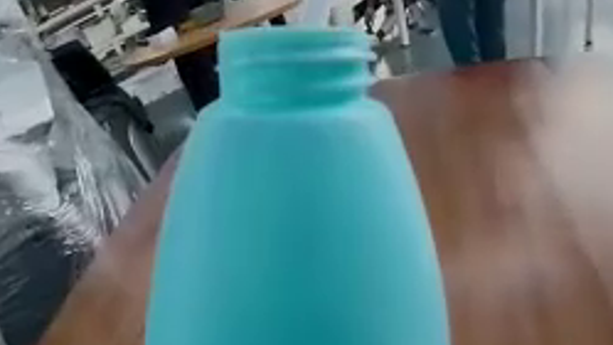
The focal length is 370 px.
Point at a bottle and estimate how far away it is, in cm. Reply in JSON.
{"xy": [294, 331], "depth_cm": 5.7}
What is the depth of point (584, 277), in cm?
19.2
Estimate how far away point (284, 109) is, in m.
0.062
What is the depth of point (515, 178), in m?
0.272
